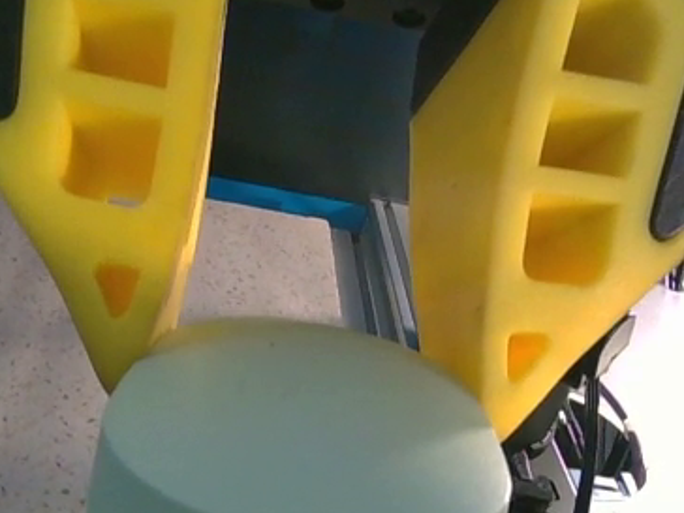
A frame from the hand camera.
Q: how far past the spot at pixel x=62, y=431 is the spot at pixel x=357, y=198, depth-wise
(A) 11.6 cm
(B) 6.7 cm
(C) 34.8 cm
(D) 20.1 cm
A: C
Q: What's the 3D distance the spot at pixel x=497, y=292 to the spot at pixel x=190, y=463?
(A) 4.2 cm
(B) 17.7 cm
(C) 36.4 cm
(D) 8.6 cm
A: A
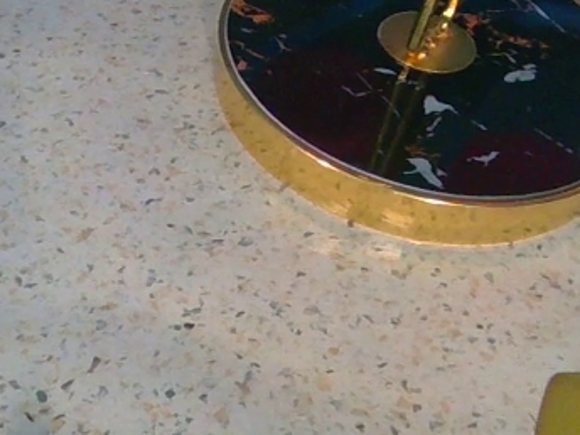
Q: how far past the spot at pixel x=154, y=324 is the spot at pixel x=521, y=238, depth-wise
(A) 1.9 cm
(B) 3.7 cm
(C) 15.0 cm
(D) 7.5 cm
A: B
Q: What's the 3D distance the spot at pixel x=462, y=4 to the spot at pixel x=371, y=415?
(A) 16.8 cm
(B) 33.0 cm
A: A
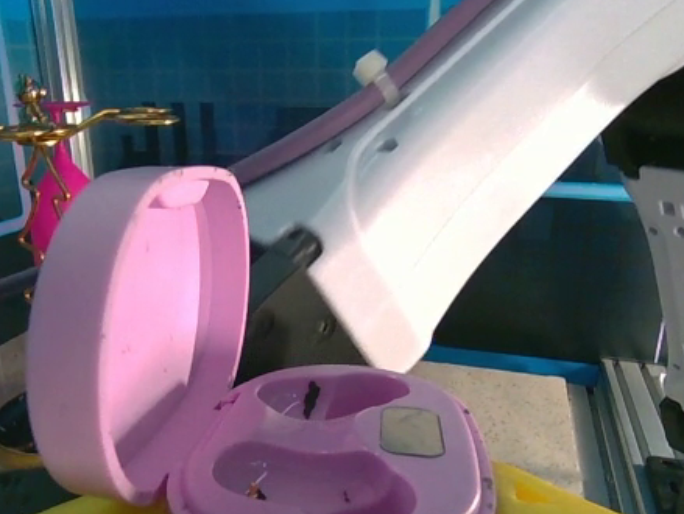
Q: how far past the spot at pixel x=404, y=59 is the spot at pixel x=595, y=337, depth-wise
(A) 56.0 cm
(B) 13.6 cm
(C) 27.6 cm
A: A
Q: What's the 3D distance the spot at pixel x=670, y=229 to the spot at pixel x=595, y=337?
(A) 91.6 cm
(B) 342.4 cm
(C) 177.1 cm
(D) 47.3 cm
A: D
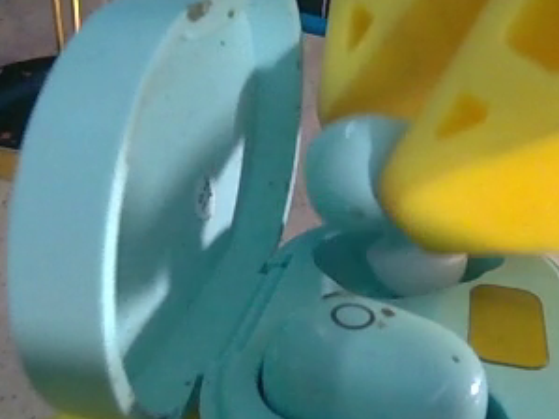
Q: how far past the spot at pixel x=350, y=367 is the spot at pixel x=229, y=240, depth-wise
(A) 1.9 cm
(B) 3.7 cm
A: B
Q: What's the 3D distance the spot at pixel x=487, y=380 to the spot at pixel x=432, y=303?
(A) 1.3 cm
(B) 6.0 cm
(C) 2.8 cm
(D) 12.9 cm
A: A
